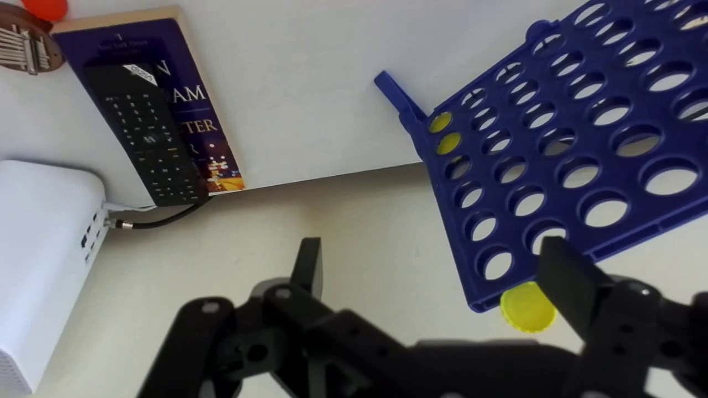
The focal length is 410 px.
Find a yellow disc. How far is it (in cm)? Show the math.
Pixel: (529, 309)
Opposite edges: (511, 289), (543, 330)
Apparent span = sqrt((543 - 511)^2 + (330 - 289)^2) = 52 px
Physical span ≈ 2.9 cm
Depth = focal length * physical span / apparent span = 410 * 2.9 / 52 = 22.9 cm
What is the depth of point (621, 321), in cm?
9.5
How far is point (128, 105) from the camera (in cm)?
34.4
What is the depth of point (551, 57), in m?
0.315
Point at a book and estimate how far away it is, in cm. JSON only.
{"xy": [196, 110], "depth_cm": 38.2}
